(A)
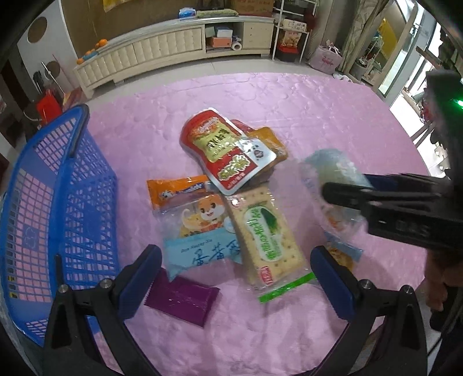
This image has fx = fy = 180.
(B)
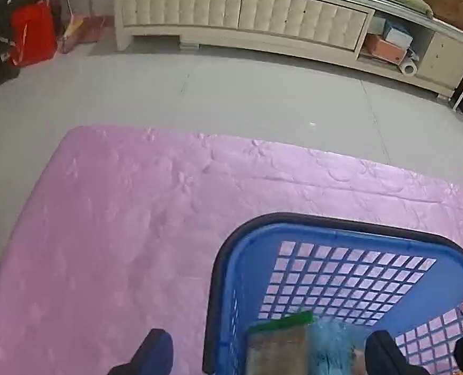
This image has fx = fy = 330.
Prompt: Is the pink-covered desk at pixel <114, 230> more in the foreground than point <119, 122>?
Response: Yes

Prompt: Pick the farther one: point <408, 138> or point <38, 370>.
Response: Point <408, 138>

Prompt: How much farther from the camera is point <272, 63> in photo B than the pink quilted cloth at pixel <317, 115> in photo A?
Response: 107.7 centimeters

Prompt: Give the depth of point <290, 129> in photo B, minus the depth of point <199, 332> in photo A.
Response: 94.7 centimeters

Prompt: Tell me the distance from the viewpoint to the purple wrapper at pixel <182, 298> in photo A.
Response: 18.0 centimeters

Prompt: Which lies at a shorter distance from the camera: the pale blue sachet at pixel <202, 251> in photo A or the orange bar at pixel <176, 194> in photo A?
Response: The pale blue sachet

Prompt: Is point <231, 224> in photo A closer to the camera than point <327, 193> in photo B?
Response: Yes

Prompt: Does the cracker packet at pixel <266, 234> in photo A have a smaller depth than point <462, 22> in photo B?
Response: Yes

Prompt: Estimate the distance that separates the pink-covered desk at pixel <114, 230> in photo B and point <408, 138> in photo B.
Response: 122.0 centimeters

